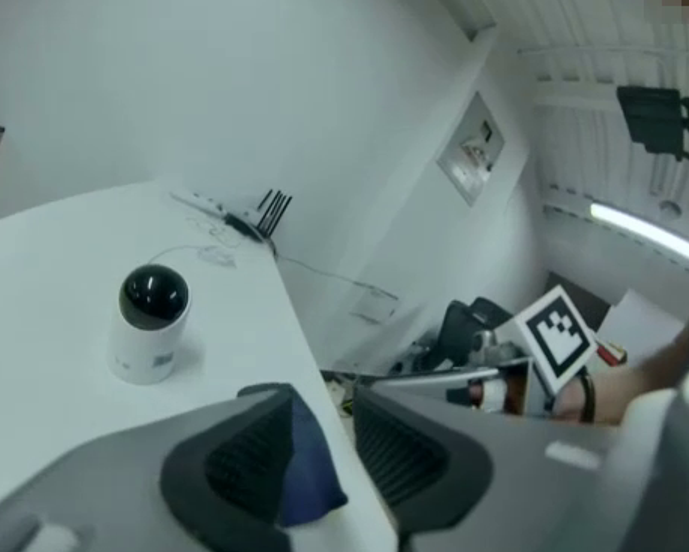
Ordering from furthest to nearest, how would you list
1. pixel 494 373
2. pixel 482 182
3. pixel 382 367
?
pixel 382 367, pixel 482 182, pixel 494 373

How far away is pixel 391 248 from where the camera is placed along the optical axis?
1231 millimetres

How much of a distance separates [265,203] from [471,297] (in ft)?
6.028

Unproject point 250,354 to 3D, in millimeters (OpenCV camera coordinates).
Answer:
(-134, 114, 298)

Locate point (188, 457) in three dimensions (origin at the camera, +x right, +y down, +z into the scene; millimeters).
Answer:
(-42, 51, 43)

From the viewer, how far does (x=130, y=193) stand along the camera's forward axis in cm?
50.9

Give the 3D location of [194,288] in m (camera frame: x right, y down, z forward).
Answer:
(-0.266, 0.021, 0.350)

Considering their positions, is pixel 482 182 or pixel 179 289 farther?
pixel 482 182

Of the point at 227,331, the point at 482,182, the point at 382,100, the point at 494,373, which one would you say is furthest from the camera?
the point at 482,182

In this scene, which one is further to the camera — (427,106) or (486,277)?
(486,277)

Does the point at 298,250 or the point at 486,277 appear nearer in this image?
the point at 298,250

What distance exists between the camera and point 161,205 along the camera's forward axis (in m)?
0.584

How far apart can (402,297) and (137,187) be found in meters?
1.479

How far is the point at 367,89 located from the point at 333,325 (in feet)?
4.261

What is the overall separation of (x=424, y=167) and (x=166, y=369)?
1285 millimetres

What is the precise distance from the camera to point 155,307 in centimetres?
14.8

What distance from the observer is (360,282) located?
1232 millimetres

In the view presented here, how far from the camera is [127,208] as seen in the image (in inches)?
16.64

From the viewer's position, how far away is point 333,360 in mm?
1430

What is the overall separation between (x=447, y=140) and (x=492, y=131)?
0.464 m

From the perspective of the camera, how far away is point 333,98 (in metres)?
0.930

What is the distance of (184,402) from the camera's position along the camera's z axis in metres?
0.172

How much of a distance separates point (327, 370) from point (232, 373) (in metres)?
1.315
